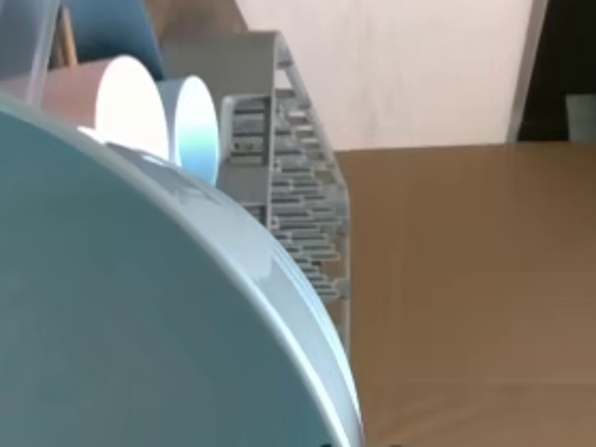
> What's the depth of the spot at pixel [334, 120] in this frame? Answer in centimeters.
114.2
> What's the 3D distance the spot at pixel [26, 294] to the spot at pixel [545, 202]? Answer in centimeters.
111.1
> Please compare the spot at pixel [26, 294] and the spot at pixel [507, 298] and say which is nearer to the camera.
spot at pixel [26, 294]
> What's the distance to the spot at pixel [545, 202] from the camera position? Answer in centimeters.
114.0
